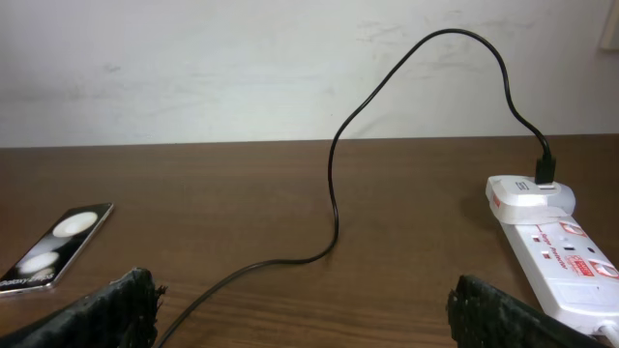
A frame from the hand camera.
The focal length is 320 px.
Prompt: How far do I need to slide sideways to line up with the phone?
A. 0.321 metres to the left
B. 0.321 metres to the right
Response: A

Prompt: What is the remaining forward travel for the fingers to reach the phone?
A. 0.538 metres
B. 0.210 metres
C. 0.862 metres
D. 0.336 metres
Response: B

